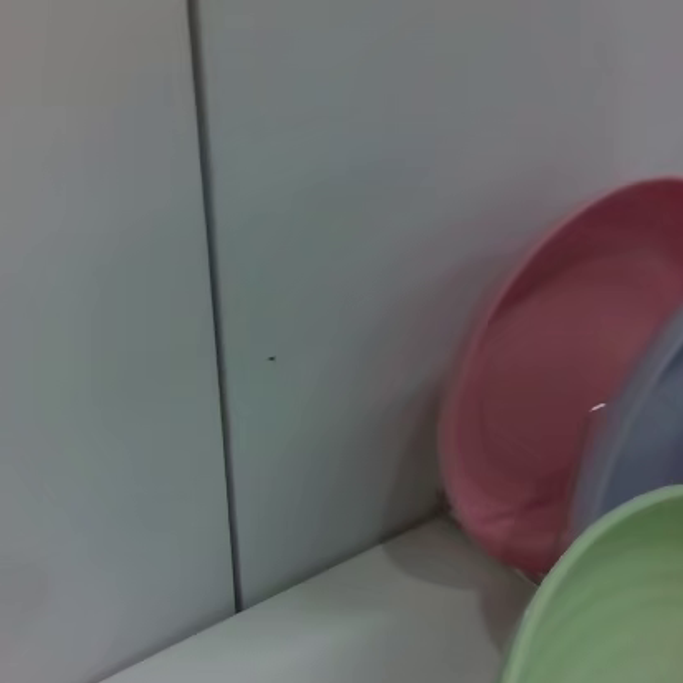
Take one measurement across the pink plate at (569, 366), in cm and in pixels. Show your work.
True size ≈ 17.9 cm
Edges: (463, 528), (679, 179)
Apparent size = √((679 − 463)² + (528 − 179)²) = 410 px
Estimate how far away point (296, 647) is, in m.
0.478
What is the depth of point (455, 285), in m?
0.484
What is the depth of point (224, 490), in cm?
46.1
